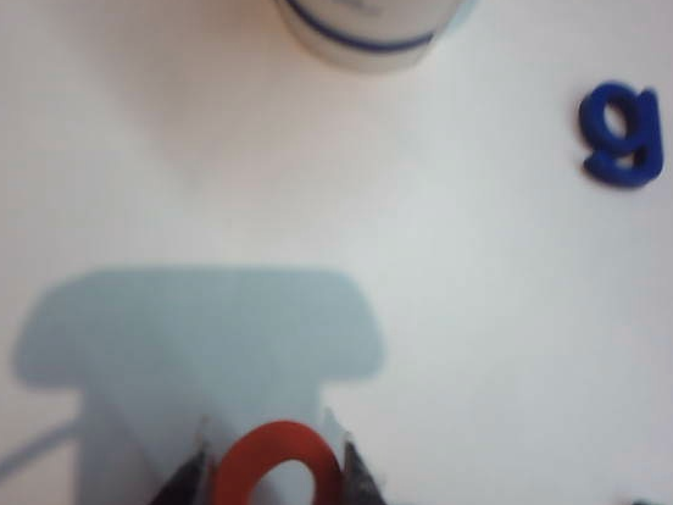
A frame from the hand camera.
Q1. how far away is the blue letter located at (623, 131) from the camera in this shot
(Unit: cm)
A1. Approximately 16.7 cm.

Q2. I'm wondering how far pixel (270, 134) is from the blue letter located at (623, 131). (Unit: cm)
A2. Approximately 10.6 cm.

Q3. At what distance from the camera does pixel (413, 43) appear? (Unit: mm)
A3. Approximately 149 mm.

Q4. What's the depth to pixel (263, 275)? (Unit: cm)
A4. Approximately 13.9 cm.

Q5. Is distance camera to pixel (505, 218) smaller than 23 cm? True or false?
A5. True.

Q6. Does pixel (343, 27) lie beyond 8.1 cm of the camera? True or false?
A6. True.

